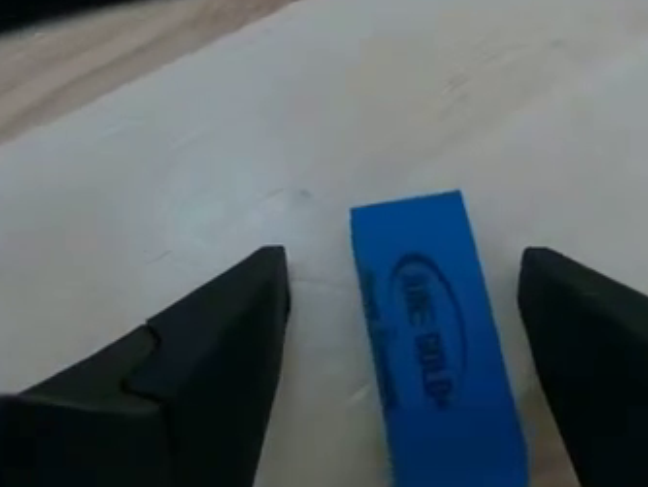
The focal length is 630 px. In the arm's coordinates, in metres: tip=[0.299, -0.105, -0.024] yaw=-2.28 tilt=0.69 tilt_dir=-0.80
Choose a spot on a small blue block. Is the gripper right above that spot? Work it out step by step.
Small blue block: at (433, 344)
Going straight down, the gripper lands at: (408, 280)
Offset right in the picture ≈ 0.001 m
Offset up in the picture ≈ -0.012 m
Picture right, in the arm's axes = (cos(yaw), sin(yaw)) = (cos(-2.28), sin(-2.28)) = (-0.651, -0.759)
Picture up, in the arm's axes = (-sin(yaw), cos(yaw)) = (0.759, -0.651)
Move = offset right × picture right + offset up × picture up = 0.001 × (-0.651, -0.759) + (-0.012) × (0.759, -0.651) = (-0.010, 0.007) m
Goal = tip + move = (0.299, -0.105) + (-0.010, 0.007) = (0.289, -0.098) m
Length of the move = √((-0.010)² + 0.007²) = 0.012 m
Lined up (within 0.02 m)? 0.012 < 0.02, so yes
